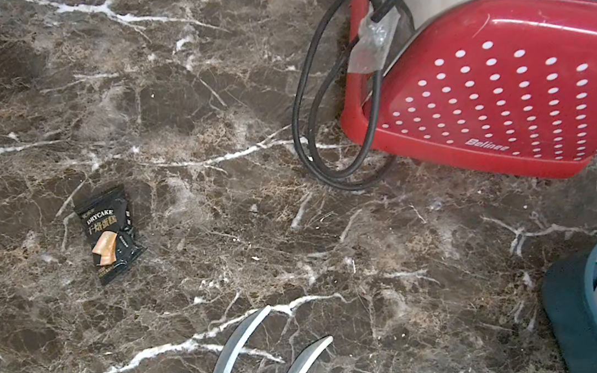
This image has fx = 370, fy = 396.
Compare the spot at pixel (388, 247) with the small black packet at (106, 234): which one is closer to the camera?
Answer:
The small black packet at (106, 234) sits closer.
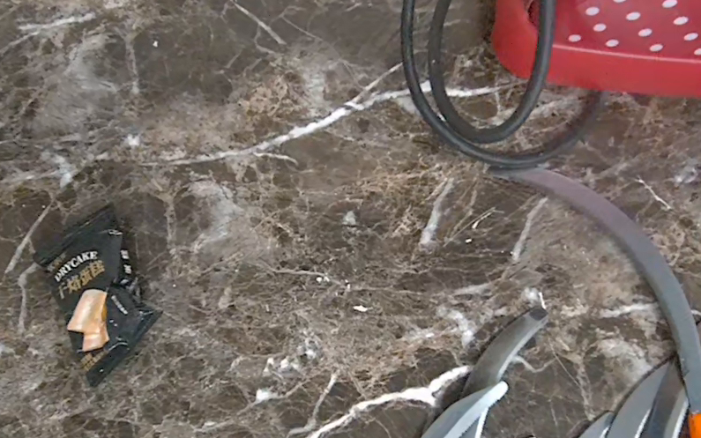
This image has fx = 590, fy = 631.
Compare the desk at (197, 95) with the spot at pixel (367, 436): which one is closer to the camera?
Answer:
The spot at pixel (367, 436) sits closer.
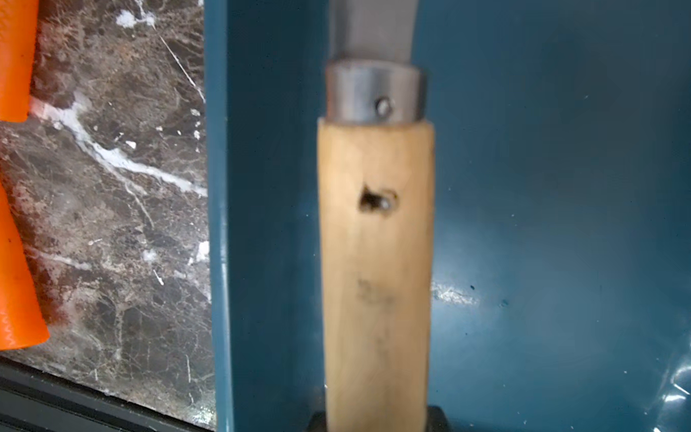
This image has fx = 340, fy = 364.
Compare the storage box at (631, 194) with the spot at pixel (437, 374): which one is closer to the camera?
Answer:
The storage box at (631, 194) sits closer.
